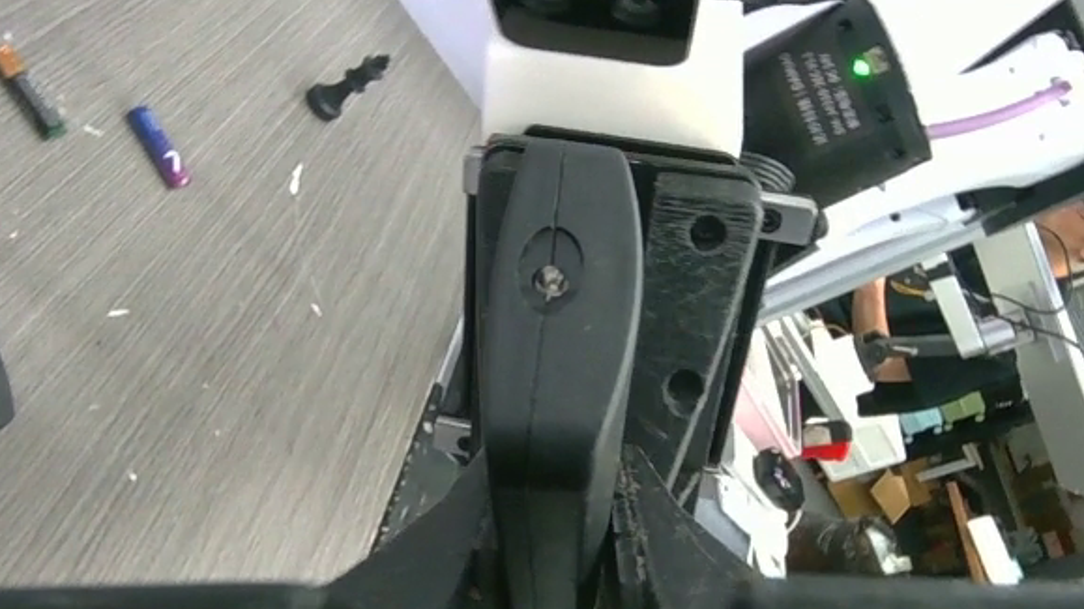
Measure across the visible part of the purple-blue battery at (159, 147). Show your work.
True size: about 4.3 cm
Edges: (136, 110), (182, 184)
Size in pixels = sqrt((182 - 136)^2 + (184 - 110)^2) = 87 px
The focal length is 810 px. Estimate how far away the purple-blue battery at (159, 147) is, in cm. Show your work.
Distance from the camera = focal length * true size / size in pixels = 810 * 4.3 / 87 = 40.0 cm
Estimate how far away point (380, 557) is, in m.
0.088
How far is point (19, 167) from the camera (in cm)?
35.0
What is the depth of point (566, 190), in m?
0.081
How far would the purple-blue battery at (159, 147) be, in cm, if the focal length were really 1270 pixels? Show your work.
Distance from the camera = focal length * true size / size in pixels = 1270 * 4.3 / 87 = 62.8 cm
